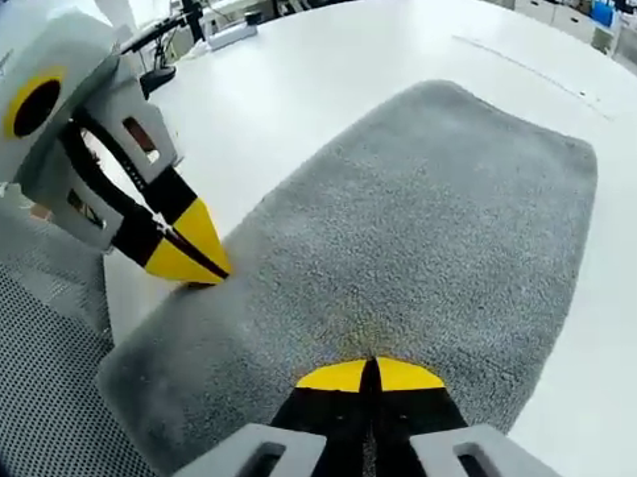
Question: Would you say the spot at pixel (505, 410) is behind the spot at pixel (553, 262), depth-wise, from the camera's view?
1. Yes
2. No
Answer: 2

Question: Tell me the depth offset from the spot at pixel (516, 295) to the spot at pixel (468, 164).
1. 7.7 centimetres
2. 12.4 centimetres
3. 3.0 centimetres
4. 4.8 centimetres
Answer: 4

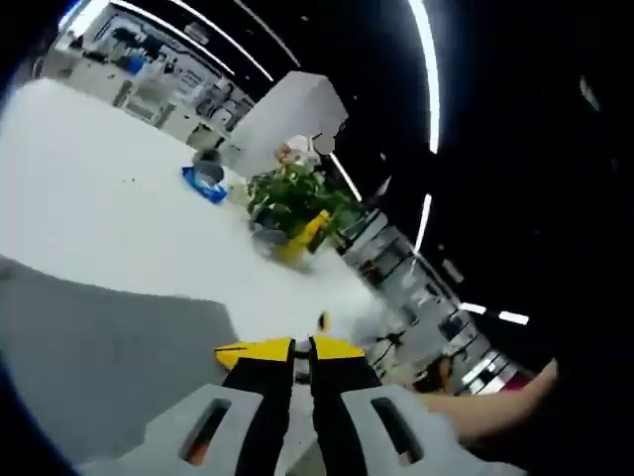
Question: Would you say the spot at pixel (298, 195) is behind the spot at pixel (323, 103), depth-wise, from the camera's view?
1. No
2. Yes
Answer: 1

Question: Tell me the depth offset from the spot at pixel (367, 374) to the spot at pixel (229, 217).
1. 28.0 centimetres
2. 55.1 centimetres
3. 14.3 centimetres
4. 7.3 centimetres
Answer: 2

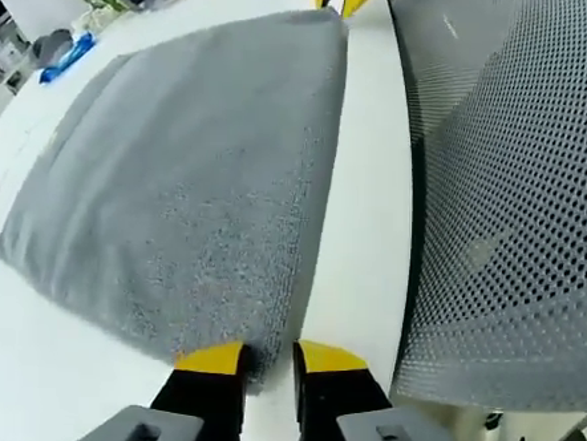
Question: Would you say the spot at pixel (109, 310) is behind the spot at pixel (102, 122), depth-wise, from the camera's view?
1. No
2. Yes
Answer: 1

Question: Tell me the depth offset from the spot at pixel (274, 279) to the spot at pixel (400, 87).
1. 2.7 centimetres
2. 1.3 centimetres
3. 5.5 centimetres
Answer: 3

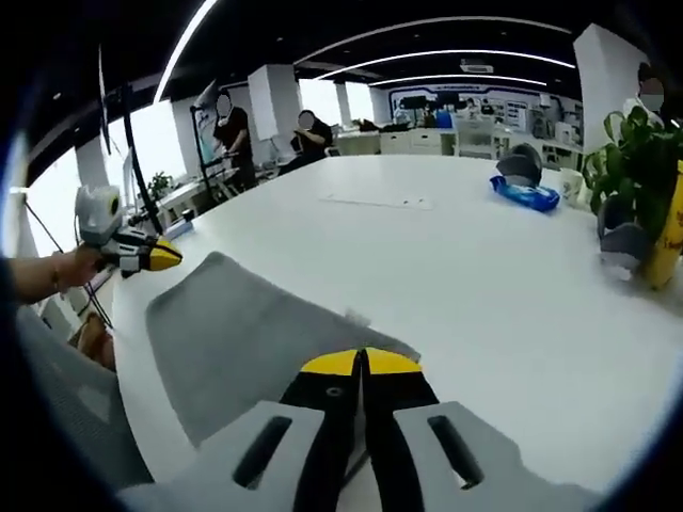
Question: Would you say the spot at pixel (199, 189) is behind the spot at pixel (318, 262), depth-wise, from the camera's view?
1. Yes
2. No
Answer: 1

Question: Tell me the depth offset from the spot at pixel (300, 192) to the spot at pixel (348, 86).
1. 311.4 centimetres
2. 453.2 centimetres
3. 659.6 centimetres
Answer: 2

